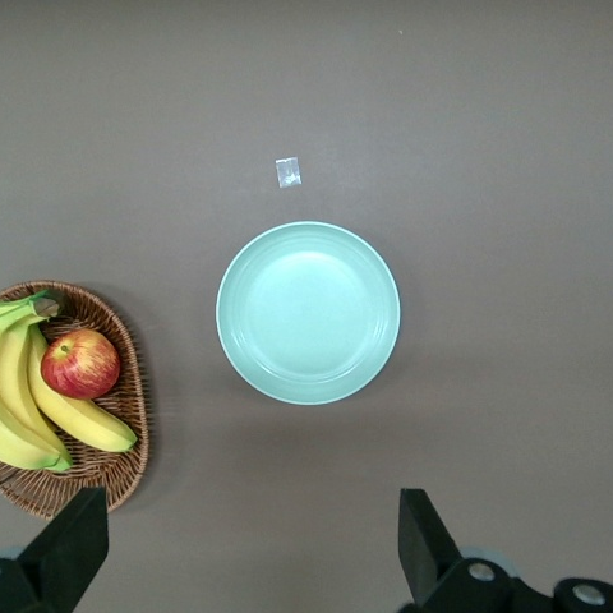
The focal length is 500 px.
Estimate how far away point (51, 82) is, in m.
0.549
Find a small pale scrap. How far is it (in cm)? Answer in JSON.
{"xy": [289, 178], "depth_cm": 54.1}
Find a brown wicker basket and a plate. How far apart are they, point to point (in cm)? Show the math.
Brown wicker basket: pixel (42, 492), depth ≈ 58.1 cm
Plate: pixel (309, 313), depth ≈ 55.0 cm
Difference in the image plane ≈ 37.9 cm
Depth difference = 58.1 - 55.0 = 3.1 cm
Distance = √(difference in the image plane² + depth difference²) = √(37.9² + 3.1²) = 38.0 cm
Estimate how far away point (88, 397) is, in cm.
52.9
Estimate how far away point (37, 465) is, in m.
0.512
